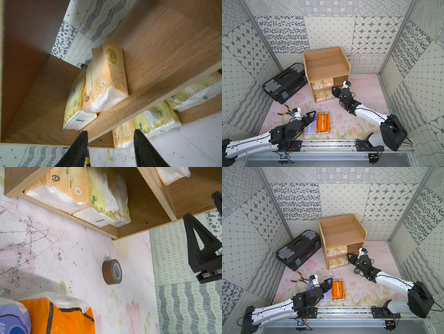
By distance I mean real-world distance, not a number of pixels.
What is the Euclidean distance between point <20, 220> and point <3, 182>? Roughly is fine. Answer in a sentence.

Taking depth into account, point <20, 220> and point <3, 182> are 5 cm apart.

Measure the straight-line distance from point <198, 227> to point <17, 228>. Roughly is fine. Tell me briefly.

Straight-line distance, point <198, 227> to point <17, 228>: 29 cm.

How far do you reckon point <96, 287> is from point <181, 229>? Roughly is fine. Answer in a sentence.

distance from point <96, 287> to point <181, 229> is roughly 69 cm

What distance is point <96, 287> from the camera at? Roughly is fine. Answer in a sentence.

As far as I can tell, point <96, 287> is 36 cm from the camera.

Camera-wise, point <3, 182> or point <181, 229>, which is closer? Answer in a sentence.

In the depth comparison of point <3, 182> and point <181, 229>, the closer one is point <3, 182>.

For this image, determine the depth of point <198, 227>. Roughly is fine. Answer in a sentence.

Seen from the camera, point <198, 227> lies at a depth of 30 cm.

